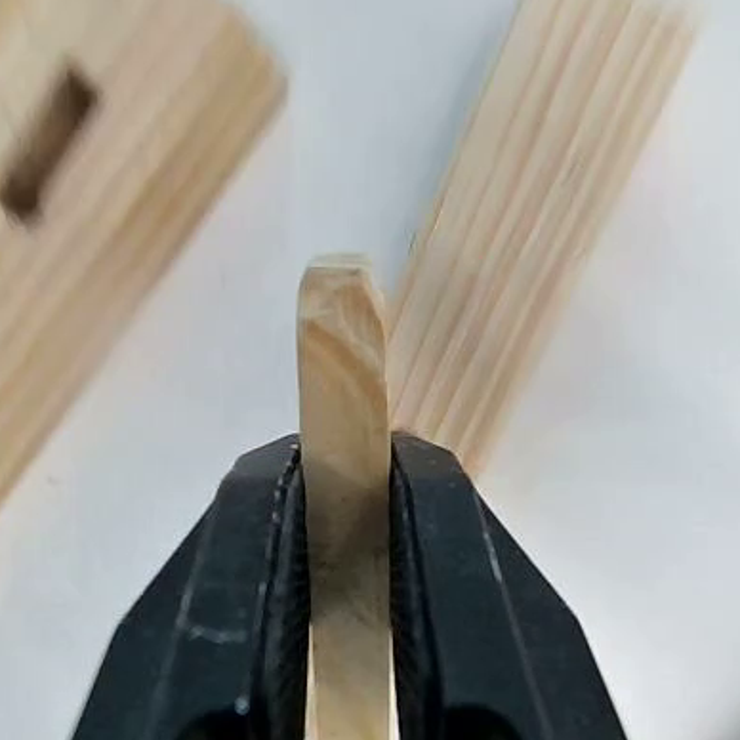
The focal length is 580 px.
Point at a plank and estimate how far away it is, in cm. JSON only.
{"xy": [596, 48], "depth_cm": 14.4}
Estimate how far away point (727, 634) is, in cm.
14.5
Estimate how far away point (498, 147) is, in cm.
15.2
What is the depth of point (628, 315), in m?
0.148
